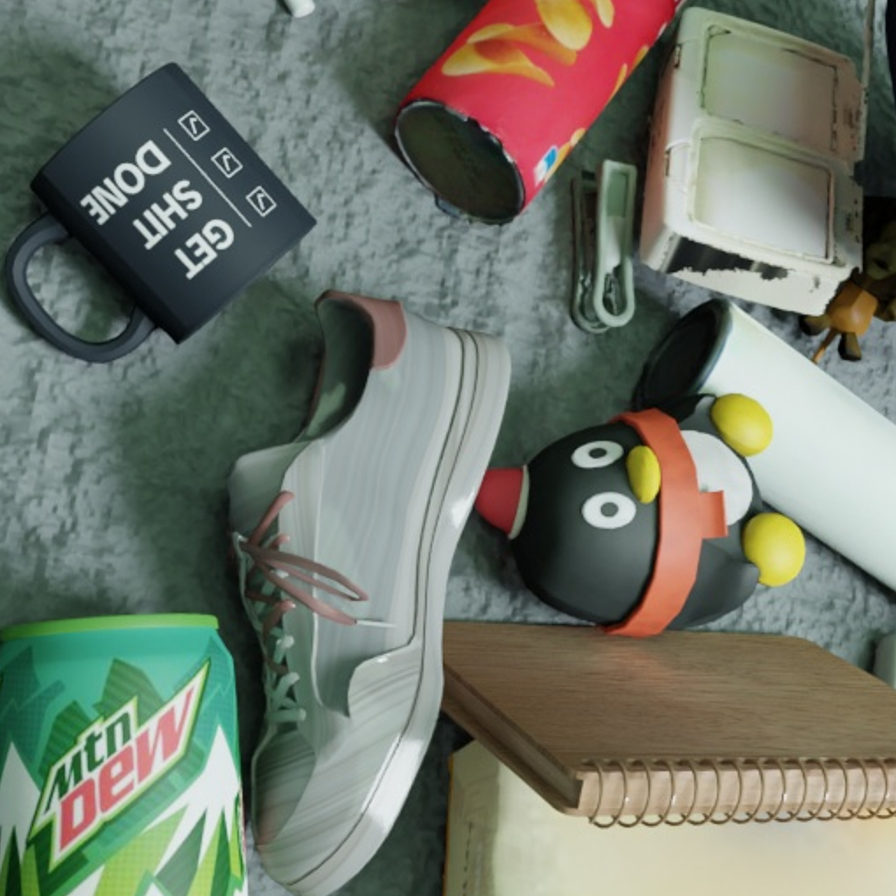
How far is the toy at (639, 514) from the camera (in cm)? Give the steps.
Endpoints: (474, 513), (773, 427)
Actual size ~ 13.0 cm
Apparent size = sqrt((773 - 474)**2 + (513 - 427)**2) = 311 px
Focal length ~ 1610 px
Depth = focal length * actual size / apparent size = 1610 * 13.0 / 311 = 67.3 cm
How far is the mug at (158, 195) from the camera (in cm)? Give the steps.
Endpoints: (30, 328), (243, 139)
Actual size ~ 10.6 cm
Apparent size = sqrt((243 - 30)**2 + (328 - 139)**2) = 285 px
Depth = focal length * actual size / apparent size = 1610 * 10.6 / 285 = 59.9 cm
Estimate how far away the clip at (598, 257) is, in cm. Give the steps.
Endpoints: (604, 161), (604, 333)
Actual size ~ 7.8 cm
Apparent size = 333 - 161 = 172 px
Depth = focal length * actual size / apparent size = 1610 * 7.8 / 172 = 73.0 cm
